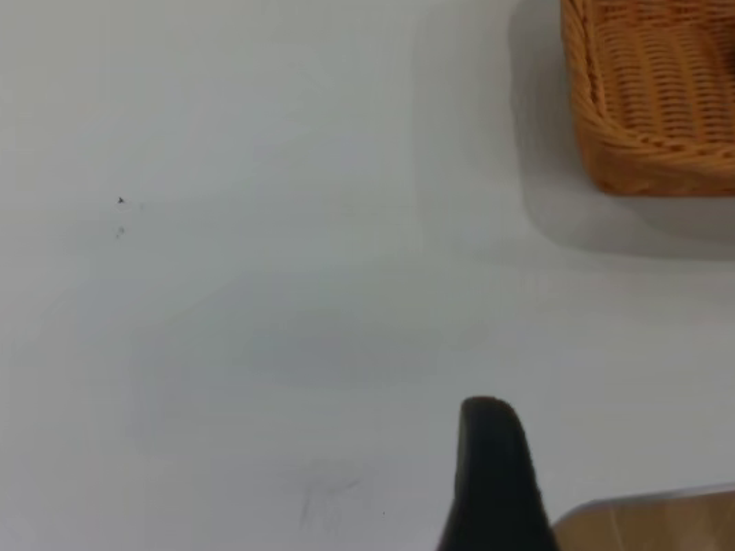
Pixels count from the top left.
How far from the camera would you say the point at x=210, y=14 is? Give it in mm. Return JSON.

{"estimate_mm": 564}

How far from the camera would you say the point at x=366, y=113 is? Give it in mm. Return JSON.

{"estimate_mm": 531}

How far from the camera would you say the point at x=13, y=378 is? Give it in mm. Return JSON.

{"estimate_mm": 443}

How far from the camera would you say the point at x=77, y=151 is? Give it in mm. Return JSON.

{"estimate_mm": 510}

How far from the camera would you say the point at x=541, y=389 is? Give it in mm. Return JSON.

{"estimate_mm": 449}

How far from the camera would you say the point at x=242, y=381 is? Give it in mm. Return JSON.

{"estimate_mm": 446}

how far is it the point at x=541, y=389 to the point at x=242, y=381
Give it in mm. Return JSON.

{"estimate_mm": 159}

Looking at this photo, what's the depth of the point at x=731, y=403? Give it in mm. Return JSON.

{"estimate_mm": 449}

